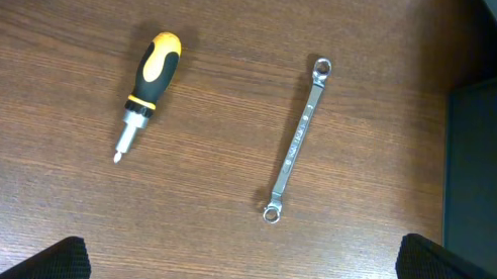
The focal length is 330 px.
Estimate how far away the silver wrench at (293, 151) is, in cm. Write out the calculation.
Real size ≈ 16.8 cm
Edges: (270, 221), (325, 59)
Size in pixels = √((325 - 270)² + (221 - 59)²) = 171 px
Distance from the camera = focal length × real size / size in pixels = 330 × 16.8 / 171 = 32.4 cm
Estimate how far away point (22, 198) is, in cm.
27.8
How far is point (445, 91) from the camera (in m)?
0.35
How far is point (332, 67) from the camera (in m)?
0.33
